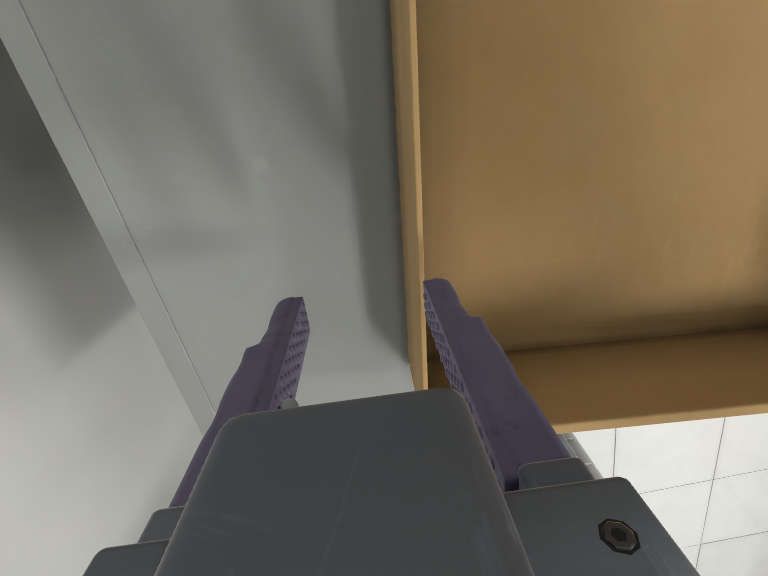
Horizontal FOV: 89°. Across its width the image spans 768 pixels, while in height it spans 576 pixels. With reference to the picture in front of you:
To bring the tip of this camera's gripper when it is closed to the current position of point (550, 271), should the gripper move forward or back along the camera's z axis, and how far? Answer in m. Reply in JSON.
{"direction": "forward", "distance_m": 0.102}

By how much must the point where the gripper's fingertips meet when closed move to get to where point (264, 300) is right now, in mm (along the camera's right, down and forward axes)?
(-74, 1, 101)

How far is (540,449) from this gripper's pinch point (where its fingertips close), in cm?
10.2

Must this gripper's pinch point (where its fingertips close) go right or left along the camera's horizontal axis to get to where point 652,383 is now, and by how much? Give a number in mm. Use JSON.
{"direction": "right", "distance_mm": 178}

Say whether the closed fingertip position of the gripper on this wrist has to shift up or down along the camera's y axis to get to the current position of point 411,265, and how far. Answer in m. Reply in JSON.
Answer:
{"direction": "up", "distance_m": 0.020}

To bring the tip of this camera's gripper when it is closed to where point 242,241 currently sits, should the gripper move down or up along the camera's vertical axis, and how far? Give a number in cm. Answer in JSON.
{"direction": "up", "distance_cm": 3.8}

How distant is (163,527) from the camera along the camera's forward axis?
0.225 ft

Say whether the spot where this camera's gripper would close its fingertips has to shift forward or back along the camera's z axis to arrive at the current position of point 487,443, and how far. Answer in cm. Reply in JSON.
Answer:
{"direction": "back", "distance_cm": 8.4}

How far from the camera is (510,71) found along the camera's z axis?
0.221m

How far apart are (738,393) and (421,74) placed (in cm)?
26.5

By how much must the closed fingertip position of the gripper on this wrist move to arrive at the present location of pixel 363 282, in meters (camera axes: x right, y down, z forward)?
(-0.006, -0.011, 0.100)

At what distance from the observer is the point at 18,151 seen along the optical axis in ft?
1.946

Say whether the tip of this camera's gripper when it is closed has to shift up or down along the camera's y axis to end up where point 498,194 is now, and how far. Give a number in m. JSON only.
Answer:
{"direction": "up", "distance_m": 0.067}

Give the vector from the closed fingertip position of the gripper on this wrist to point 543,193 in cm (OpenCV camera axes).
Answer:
(10.9, -6.8, 8.1)

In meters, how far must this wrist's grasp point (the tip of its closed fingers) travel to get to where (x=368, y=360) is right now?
0.134

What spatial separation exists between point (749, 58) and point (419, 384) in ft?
0.876

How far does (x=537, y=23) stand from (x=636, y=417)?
0.226m

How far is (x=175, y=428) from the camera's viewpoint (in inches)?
32.73

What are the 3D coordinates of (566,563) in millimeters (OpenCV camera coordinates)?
(23, 35, 49)

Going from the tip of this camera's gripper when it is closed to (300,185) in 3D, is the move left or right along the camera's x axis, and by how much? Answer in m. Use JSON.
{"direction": "left", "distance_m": 0.043}
